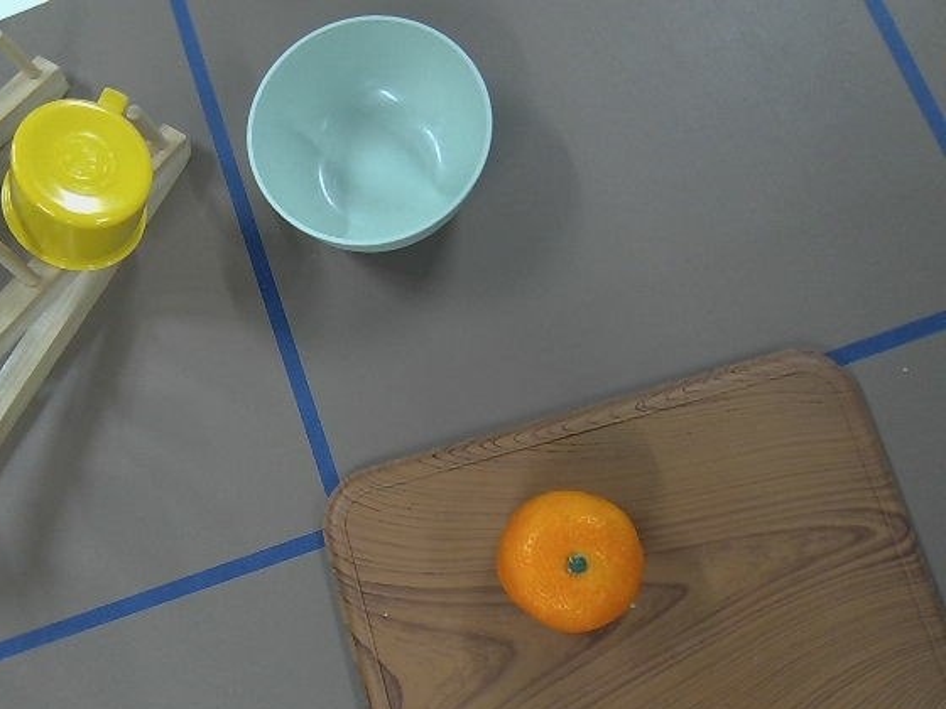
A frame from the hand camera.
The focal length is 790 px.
the yellow cup grasp width ... 68 millimetres
width of the orange ... 67 millimetres
the orange camera depth ... 371 millimetres
the yellow cup depth estimate ... 384 millimetres
